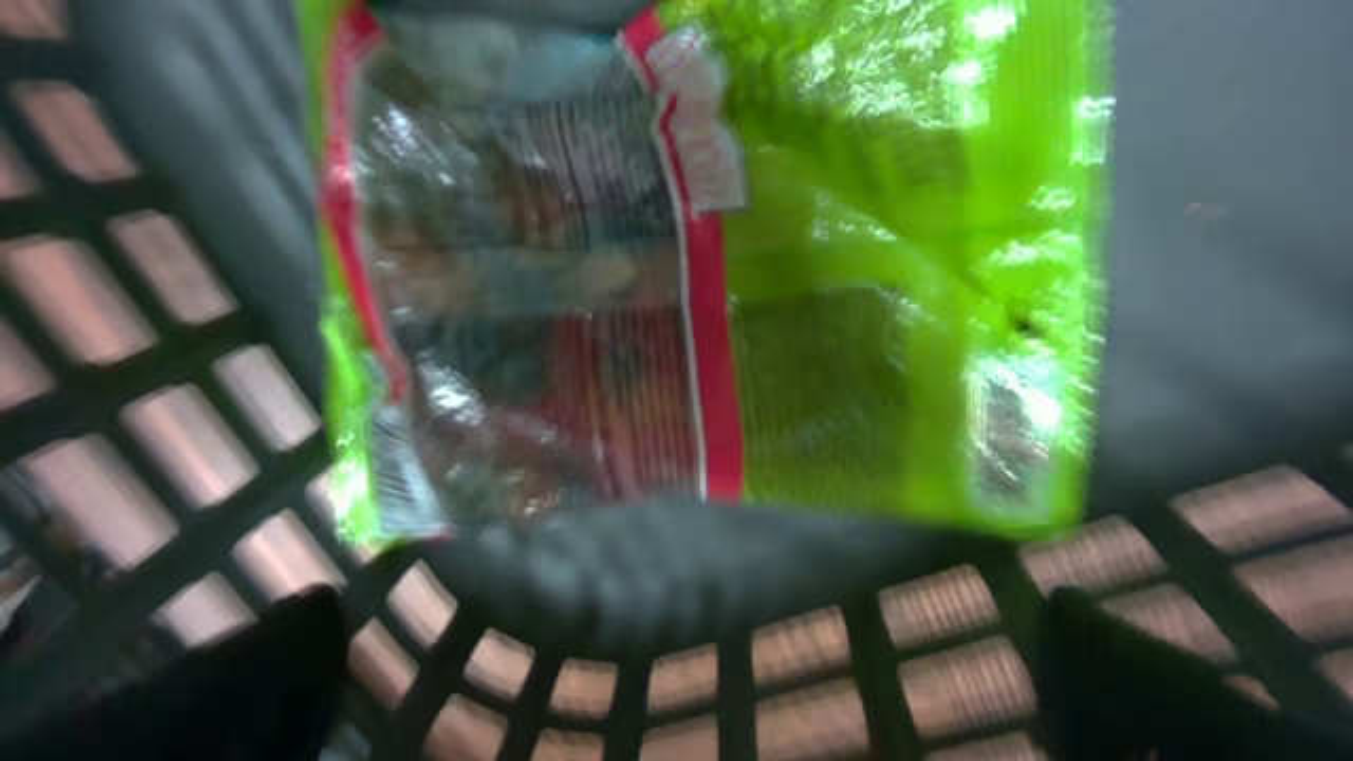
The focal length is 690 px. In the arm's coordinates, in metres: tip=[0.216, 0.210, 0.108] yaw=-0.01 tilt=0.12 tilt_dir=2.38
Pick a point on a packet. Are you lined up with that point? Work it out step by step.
Packet: at (711, 252)
Spot straight below the gripper: (702, 427)
Error right in the image ~ 0.001 m
Error up in the image ~ 0.039 m
Image right, in the arm's axes = (cos(yaw), sin(yaw)) = (cos(-0.01), sin(-0.01)) = (1.000, -0.010)
Image up, in the arm's axes = (-sin(yaw), cos(yaw)) = (0.010, 1.000)
Move = error right * image right + error up * image up = 0.001 * (1.000, -0.010) + 0.039 * (0.010, 1.000) = (0.001, 0.039) m
New position = tip + move = (0.216, 0.210) + (0.001, 0.039) = (0.217, 0.249) m
Distance to move = sqrt(0.001**2 + 0.039**2) = 0.039 m
Lined up (within 0.02 m)? 0.039 >= 0.02, so no
